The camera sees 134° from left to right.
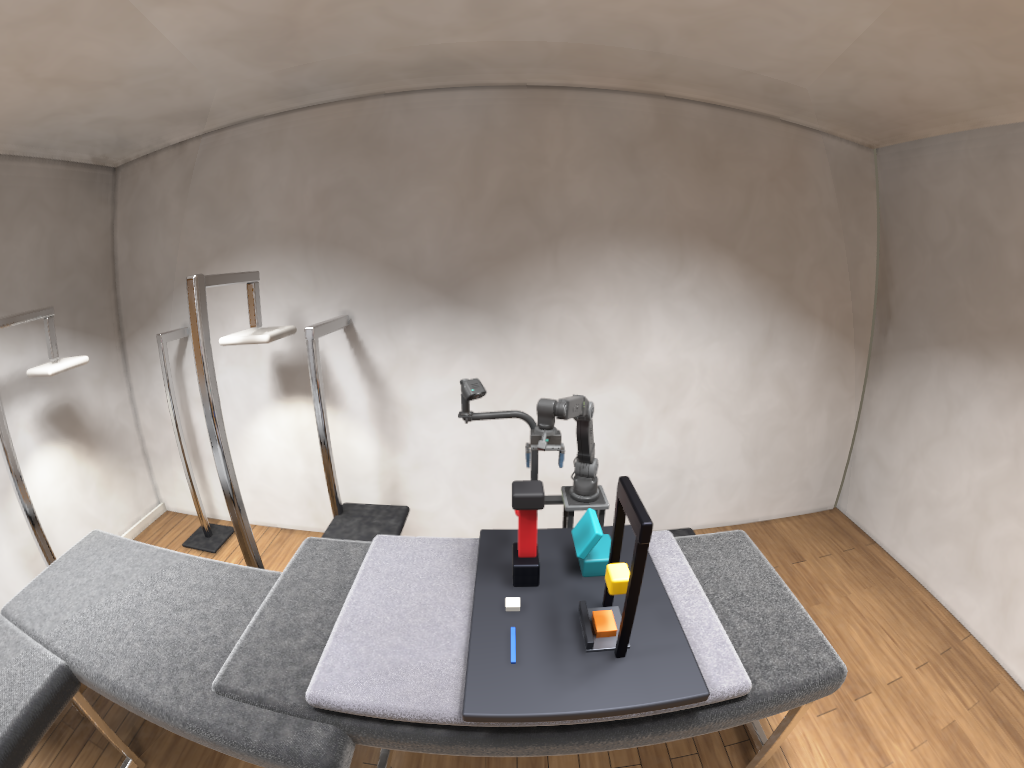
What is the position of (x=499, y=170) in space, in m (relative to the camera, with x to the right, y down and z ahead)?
(-0.073, -1.247, 2.344)

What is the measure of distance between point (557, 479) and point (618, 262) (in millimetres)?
1453

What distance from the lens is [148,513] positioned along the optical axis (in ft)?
9.016

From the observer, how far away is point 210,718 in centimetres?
78.3

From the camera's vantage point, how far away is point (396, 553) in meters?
1.584

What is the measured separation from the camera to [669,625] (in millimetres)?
1136

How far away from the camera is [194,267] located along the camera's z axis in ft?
8.034

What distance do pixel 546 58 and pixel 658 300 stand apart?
5.113 feet

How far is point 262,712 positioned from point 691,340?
283.9 centimetres

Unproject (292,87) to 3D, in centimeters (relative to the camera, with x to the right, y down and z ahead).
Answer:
(-125.0, -168.9, 186.7)

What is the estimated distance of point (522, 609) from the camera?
125.1 cm

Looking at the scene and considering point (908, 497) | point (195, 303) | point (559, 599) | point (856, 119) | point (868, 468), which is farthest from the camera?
point (868, 468)

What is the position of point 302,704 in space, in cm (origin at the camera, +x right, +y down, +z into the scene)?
(-59.7, 91.3, 90.8)

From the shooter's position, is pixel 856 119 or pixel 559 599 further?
pixel 856 119

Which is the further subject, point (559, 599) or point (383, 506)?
point (383, 506)

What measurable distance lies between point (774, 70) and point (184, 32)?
2.776 meters

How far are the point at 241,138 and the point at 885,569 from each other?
5420 mm

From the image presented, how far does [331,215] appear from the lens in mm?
2397

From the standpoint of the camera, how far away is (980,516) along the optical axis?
4.810 feet

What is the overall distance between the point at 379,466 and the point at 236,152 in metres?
2.401

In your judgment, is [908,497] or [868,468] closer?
[908,497]

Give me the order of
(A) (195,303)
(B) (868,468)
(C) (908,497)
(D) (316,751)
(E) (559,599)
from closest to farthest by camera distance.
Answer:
(D) (316,751) → (E) (559,599) → (A) (195,303) → (C) (908,497) → (B) (868,468)

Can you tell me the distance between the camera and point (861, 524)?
8.706 ft
